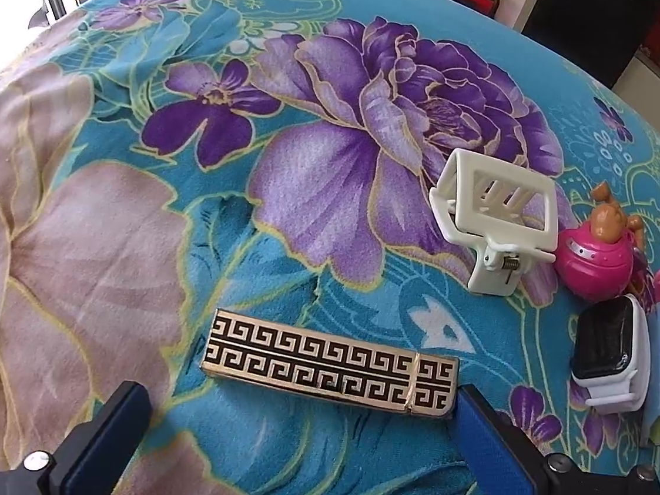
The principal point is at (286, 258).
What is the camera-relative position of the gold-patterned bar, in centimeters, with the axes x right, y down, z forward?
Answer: -1.2, 2.2, 10.9
